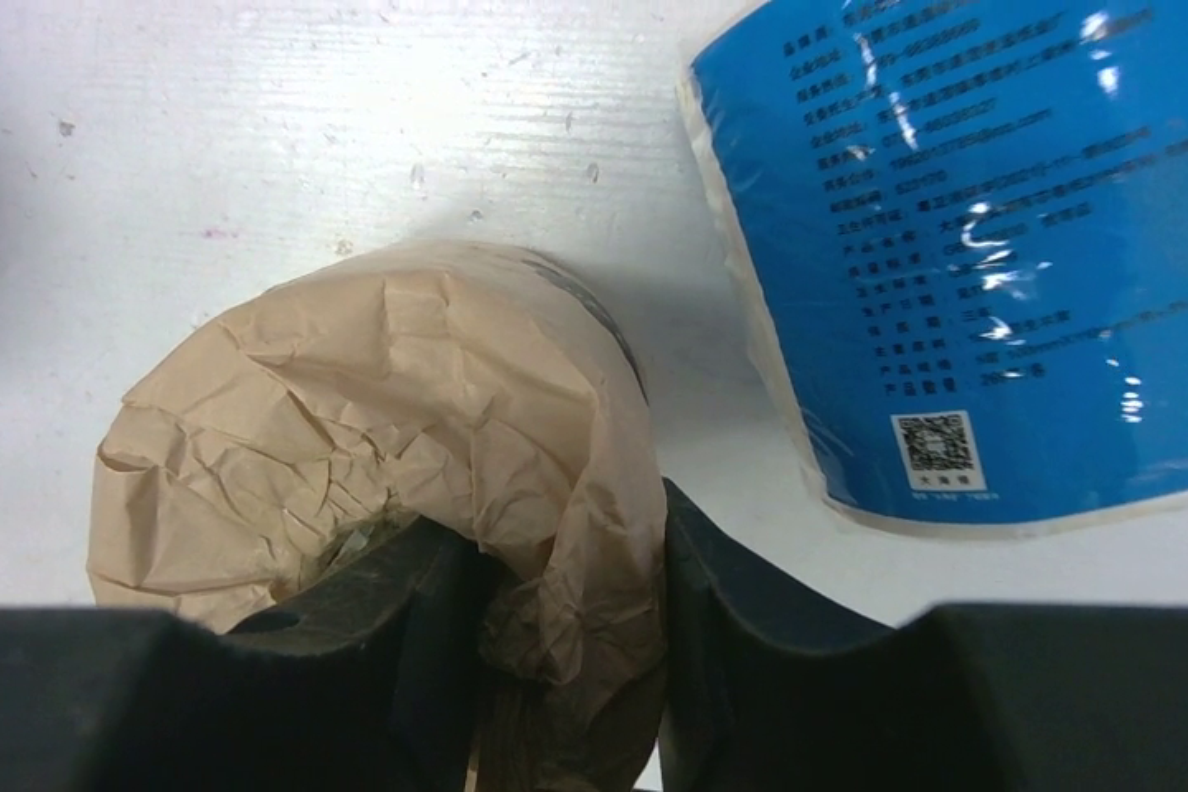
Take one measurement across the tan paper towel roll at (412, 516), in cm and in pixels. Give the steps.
Real span ≈ 9.1 cm
Opposite edges: (91, 516), (665, 516)
Apparent span = 665 - 91 = 574 px
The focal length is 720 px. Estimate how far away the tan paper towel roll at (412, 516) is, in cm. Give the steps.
Depth = focal length × real span / apparent span = 720 × 9.1 / 574 = 11.4 cm
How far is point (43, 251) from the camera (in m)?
0.23
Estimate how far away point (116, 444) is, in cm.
11.3
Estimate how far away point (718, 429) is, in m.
0.23
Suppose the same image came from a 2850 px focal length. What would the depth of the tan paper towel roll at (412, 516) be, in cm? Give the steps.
Depth = focal length × real span / apparent span = 2850 × 9.1 / 574 = 45.2 cm
